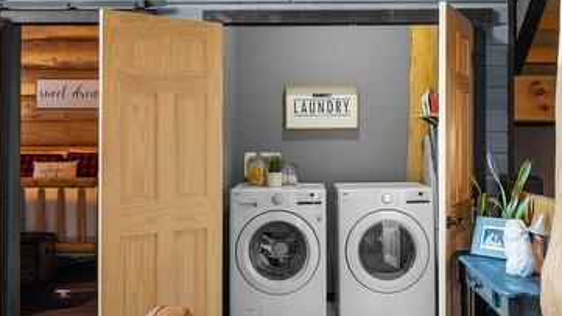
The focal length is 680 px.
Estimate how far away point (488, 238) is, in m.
3.04
